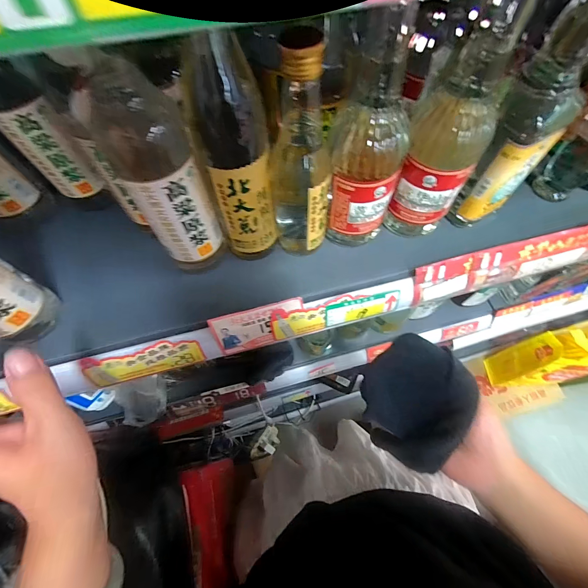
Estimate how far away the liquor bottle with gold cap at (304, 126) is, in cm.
27.8
